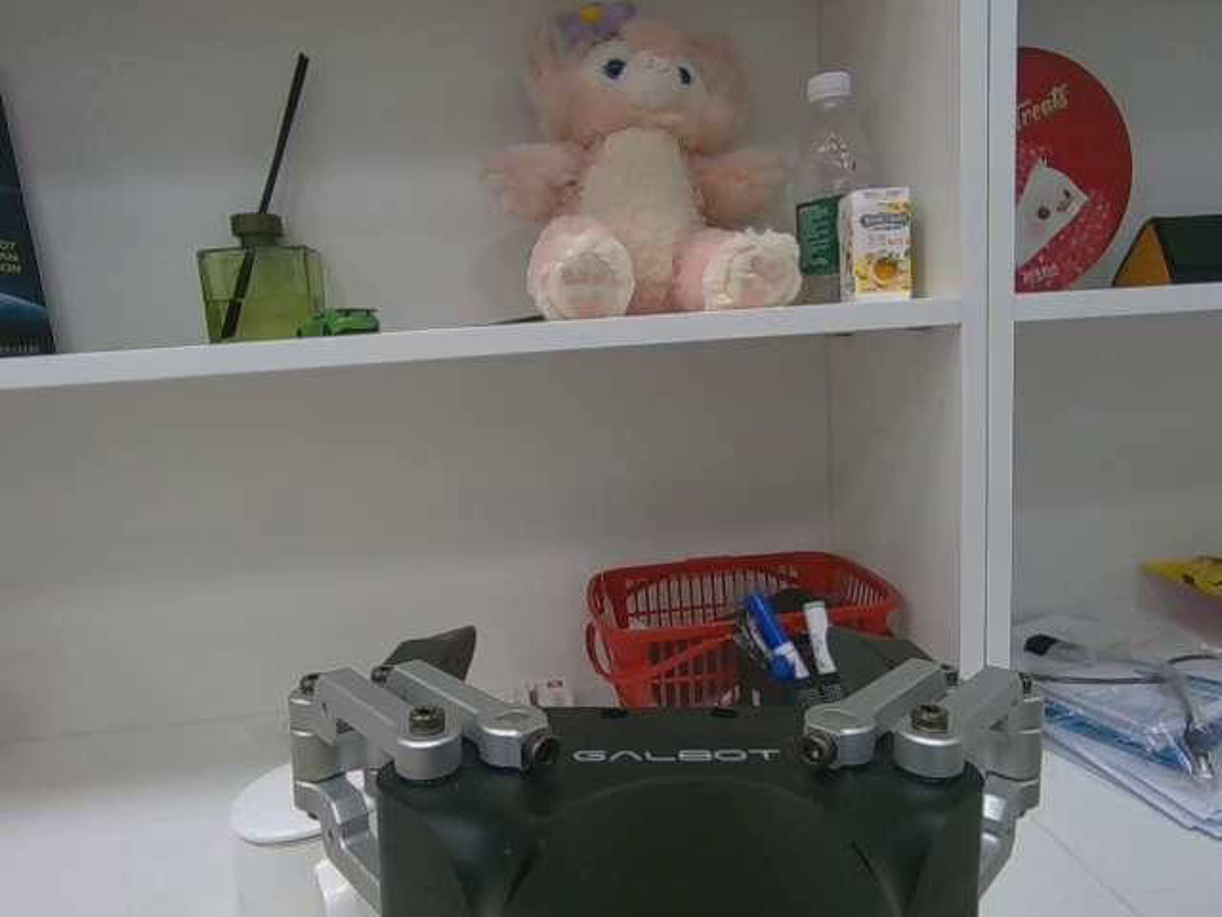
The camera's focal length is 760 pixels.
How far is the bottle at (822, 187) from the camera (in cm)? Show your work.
Real size: about 5.2 cm
Endpoints: (795, 187), (862, 187)
Size in pixels = 862 - 795 = 67 px
Distance from the camera = focal length * real size / size in pixels = 760 * 5.2 / 67 = 59.0 cm
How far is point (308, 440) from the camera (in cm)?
69.8
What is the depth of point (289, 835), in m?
0.375
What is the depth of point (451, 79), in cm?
66.3
